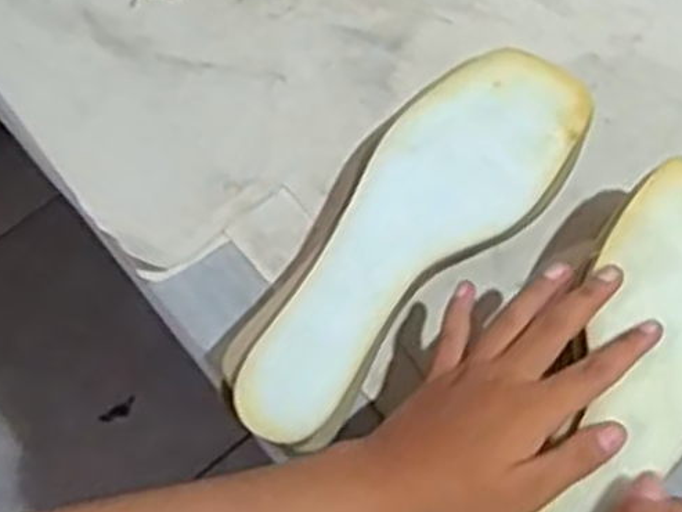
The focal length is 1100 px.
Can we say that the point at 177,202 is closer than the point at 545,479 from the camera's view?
No

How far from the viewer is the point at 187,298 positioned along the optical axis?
0.623 m

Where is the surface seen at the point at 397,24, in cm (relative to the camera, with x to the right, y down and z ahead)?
(3.4, -14.0, 65.8)

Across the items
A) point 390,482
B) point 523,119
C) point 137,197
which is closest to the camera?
point 390,482

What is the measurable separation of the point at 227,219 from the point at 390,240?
0.372ft

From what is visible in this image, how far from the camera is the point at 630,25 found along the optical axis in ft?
2.137

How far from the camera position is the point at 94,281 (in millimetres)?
1378

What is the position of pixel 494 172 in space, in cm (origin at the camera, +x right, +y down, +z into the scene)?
(8.0, -4.3, 56.5)

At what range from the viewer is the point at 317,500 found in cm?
46.8

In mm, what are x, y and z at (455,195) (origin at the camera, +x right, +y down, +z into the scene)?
(59, -31, 564)

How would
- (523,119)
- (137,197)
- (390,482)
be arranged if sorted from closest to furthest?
(390,482) → (523,119) → (137,197)

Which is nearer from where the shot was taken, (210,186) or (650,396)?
(650,396)

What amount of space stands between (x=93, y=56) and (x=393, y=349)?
0.248 meters

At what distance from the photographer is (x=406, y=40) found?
0.655m

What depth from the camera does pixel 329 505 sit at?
0.468 metres

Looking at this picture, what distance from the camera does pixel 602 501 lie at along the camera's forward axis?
0.496 metres

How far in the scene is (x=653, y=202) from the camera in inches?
21.09

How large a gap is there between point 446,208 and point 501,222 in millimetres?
30

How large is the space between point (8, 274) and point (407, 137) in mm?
938

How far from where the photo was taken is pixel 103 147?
636 mm

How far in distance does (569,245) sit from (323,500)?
230 millimetres

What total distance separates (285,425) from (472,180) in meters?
0.157

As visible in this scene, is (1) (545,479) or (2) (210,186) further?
(2) (210,186)
